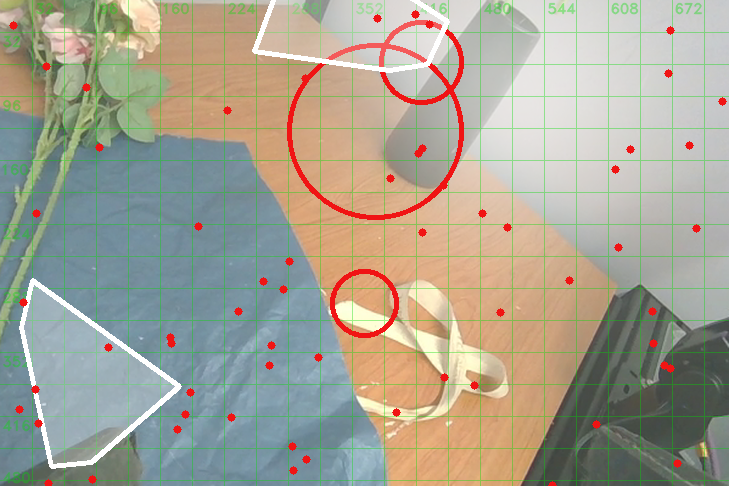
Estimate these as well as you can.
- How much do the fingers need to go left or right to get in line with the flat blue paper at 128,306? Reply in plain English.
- Estimate: 6.6 inches left.
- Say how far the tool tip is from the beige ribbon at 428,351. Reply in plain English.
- 13.9 inches from the fingertips.
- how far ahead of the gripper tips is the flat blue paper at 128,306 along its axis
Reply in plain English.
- 9.0 inches ahead.
